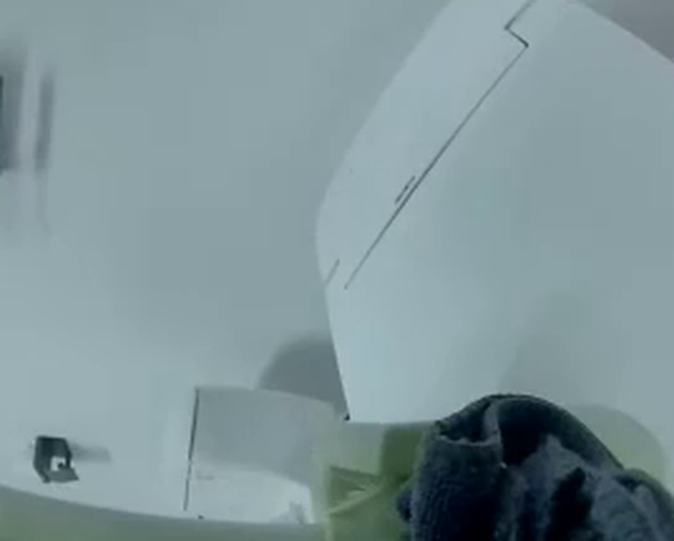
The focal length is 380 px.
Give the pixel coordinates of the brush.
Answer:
(84, 512)

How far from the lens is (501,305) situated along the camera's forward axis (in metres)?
0.23

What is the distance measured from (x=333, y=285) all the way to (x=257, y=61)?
34.1cm

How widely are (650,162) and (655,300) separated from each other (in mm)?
76

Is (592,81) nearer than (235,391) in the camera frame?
Yes

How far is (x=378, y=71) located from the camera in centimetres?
57.2

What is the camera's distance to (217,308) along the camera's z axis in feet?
3.02

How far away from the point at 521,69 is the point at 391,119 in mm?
200

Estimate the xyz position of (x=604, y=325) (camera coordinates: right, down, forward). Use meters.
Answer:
(0.129, 0.025, 0.154)

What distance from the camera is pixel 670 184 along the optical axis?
13.6 cm

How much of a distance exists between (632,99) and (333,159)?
54.5 cm

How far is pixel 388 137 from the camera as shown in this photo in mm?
445

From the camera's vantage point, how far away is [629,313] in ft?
0.47

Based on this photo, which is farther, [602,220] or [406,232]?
[406,232]

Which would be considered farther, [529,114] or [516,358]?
[529,114]

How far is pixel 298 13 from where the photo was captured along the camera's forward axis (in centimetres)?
51.5

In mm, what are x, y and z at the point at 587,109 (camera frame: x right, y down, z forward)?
(143, -109, 197)

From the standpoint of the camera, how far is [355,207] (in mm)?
479
